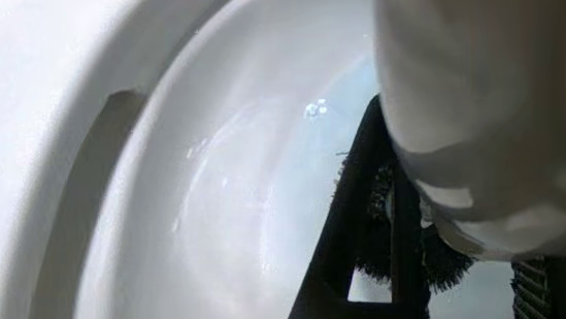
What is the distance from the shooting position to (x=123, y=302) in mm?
354

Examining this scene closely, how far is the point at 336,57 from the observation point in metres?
0.367

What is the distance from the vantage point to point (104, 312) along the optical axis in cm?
34.5

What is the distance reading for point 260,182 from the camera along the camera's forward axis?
39.3 cm

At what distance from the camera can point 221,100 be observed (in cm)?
36.8

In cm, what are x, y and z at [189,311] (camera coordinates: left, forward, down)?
(5.1, 38.9, 8.5)

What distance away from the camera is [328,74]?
14.68 inches

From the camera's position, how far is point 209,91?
1.185 ft

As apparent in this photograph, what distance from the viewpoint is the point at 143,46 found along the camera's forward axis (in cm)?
29.4

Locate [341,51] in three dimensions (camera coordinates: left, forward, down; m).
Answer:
(-0.033, 0.364, -0.060)

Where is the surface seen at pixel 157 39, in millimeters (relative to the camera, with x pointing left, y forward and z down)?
(53, 299, -52)

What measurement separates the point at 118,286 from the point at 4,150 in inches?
4.13

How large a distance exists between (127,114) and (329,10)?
0.112 metres

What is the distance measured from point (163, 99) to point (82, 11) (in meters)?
0.082

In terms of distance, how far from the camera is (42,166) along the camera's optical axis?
0.274 meters

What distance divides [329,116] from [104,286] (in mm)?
148

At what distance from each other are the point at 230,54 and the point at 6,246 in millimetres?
141

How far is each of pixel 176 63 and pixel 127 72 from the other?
0.127ft
